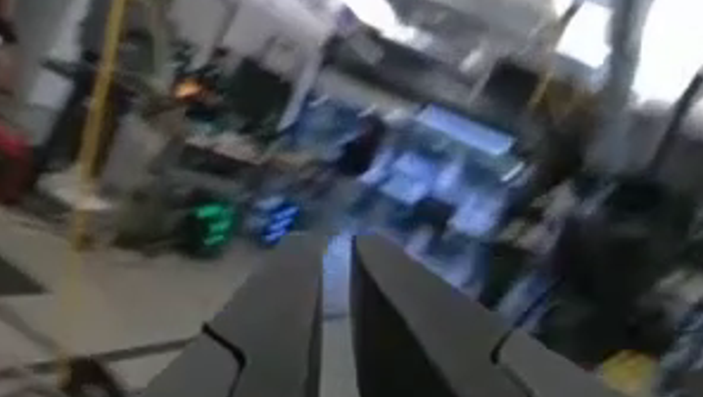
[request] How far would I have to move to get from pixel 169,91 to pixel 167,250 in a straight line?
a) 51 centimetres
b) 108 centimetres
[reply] b
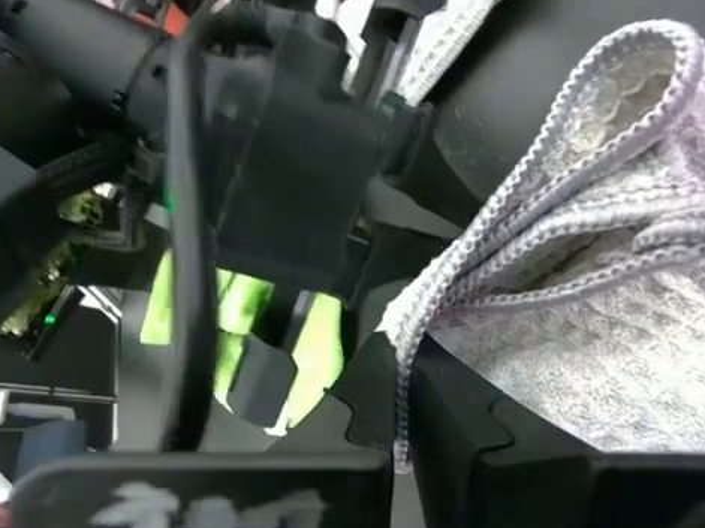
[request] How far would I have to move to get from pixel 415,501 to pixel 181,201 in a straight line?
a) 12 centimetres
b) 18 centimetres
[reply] b
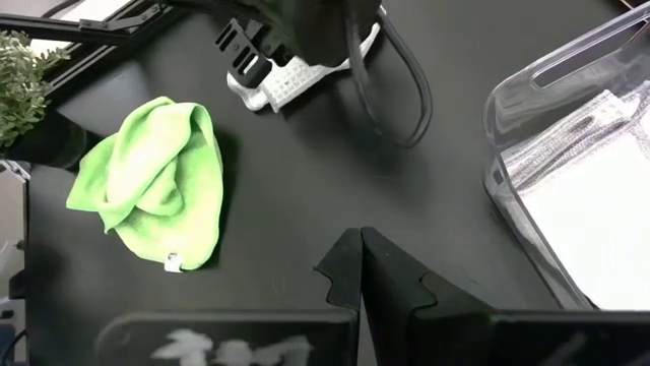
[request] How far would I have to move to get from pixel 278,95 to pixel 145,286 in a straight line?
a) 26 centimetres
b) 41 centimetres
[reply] a
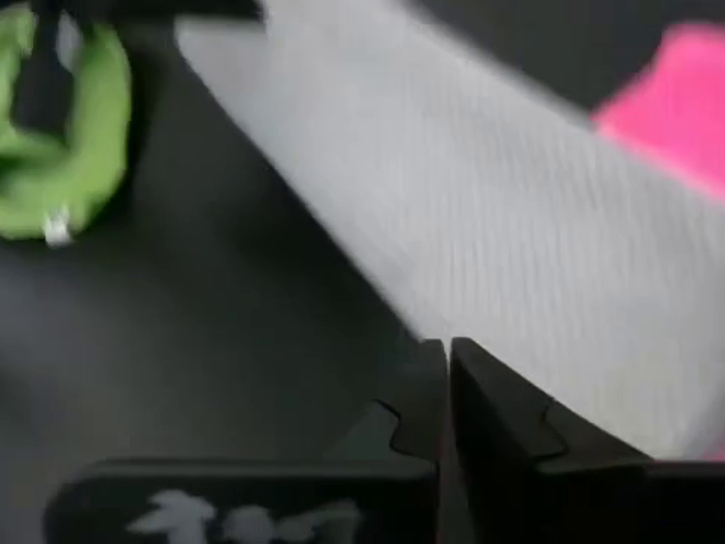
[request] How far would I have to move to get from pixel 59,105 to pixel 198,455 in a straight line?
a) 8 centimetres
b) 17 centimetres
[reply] b
